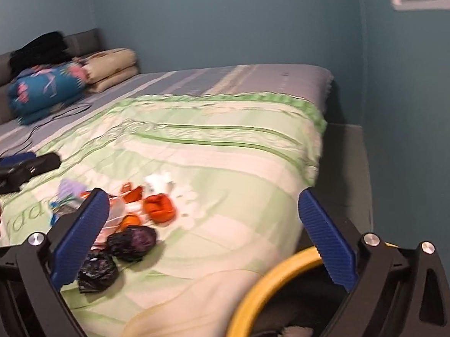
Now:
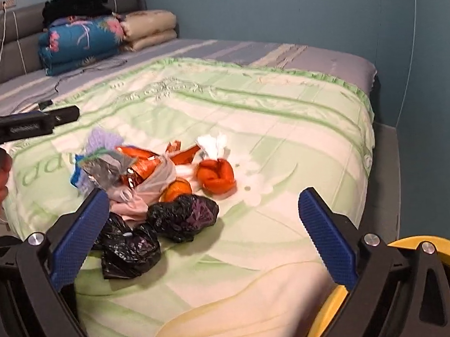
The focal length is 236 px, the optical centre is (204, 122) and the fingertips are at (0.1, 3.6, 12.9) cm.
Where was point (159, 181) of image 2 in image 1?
[115, 217]
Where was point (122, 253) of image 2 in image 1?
[89, 272]
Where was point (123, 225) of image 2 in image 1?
[90, 253]
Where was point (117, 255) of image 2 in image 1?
[86, 274]
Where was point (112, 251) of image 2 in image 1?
[83, 272]
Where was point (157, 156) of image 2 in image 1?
[112, 197]
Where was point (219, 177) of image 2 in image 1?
[161, 208]
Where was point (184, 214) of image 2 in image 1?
[128, 240]
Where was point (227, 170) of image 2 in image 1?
[166, 203]
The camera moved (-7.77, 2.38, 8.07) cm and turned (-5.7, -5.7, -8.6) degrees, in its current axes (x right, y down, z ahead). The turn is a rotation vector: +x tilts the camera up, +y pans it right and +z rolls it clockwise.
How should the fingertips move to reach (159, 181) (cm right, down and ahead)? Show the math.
In image 1: (115, 217)
Lens distortion: too large to triangulate
Estimated depth ≈ 32.6 cm
Right of the camera ≈ -6.5 cm
Down from the camera ≈ 8.4 cm
Offset = (right, down, depth) − fingertips = (-6.5, 8.4, 32.6) − (0.1, 3.6, 12.9) = (-6.6, 4.8, 19.7) cm
Between the fingers? no
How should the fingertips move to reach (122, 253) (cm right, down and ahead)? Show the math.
In image 1: (89, 272)
Lens distortion: too large to triangulate
Estimated depth ≈ 20.7 cm
Right of the camera ≈ -8.6 cm
Down from the camera ≈ 13.6 cm
Offset = (right, down, depth) − fingertips = (-8.6, 13.6, 20.7) − (0.1, 3.6, 12.9) = (-8.7, 10.0, 7.8) cm
Between the fingers? no
